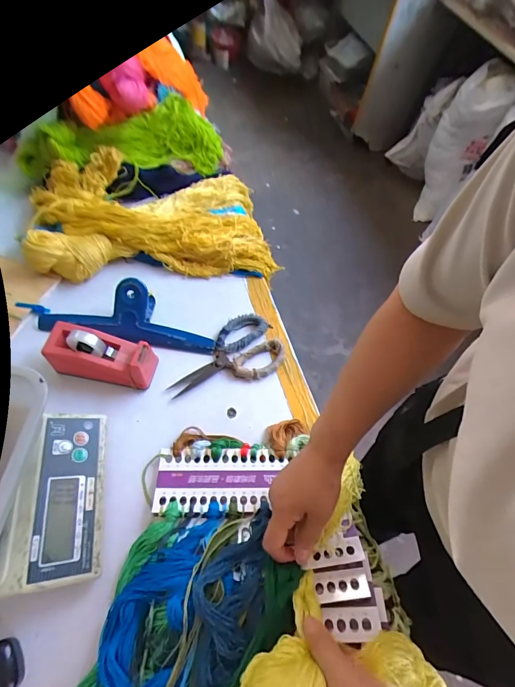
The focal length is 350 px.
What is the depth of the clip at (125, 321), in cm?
59.3
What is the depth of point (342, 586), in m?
0.401
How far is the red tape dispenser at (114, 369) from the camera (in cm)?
54.7
